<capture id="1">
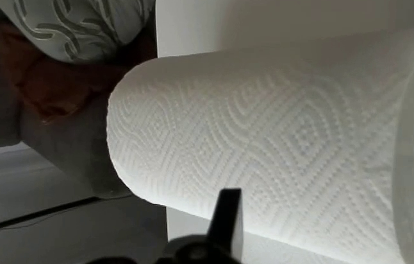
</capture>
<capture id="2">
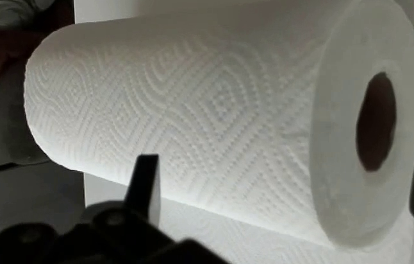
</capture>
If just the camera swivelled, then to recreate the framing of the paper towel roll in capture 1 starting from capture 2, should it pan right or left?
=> left
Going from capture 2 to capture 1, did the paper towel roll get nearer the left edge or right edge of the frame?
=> right edge
